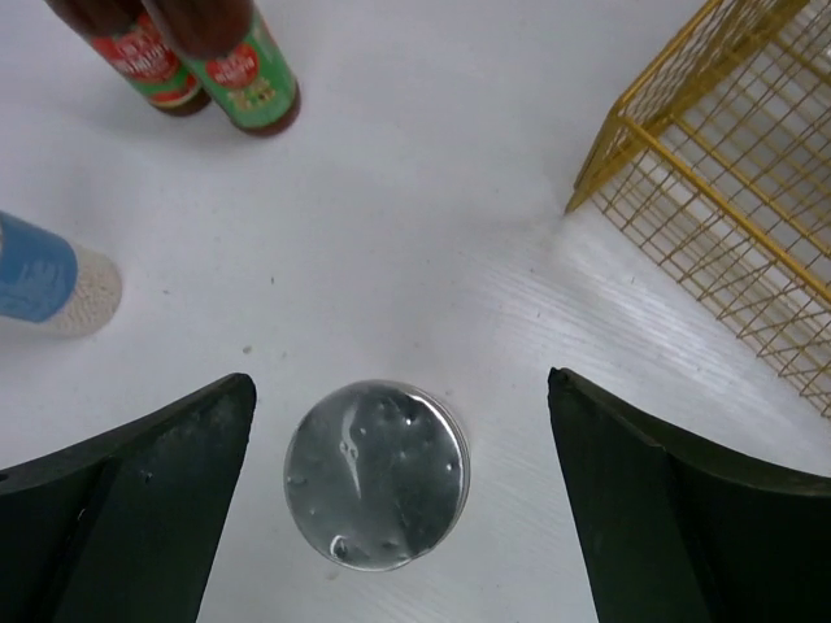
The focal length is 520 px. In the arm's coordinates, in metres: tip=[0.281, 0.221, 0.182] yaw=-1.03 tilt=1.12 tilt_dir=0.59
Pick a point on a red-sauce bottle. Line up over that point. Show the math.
Red-sauce bottle: pixel (221, 38)
Where the gripper would land: (405, 386)
Gap right in the picture ≈ -0.102 m
Gap up in the picture ≈ 0.186 m
Picture right, in the arm's axes = (cos(yaw), sin(yaw)) = (cos(-1.03), sin(-1.03)) = (0.515, -0.857)
Picture up, in the arm's axes = (-sin(yaw), cos(yaw)) = (0.857, 0.515)
Move = gap right × picture right + gap up × picture up = -0.102 × (0.515, -0.857) + 0.186 × (0.857, 0.515) = (0.107, 0.183) m
Goal = tip + move = (0.281, 0.221) + (0.107, 0.183) = (0.388, 0.404) m
Length of the move = √(0.107² + 0.183²) = 0.212 m
Already lined up (within 0.02 m)? 0.212 ≥ 0.02, so no
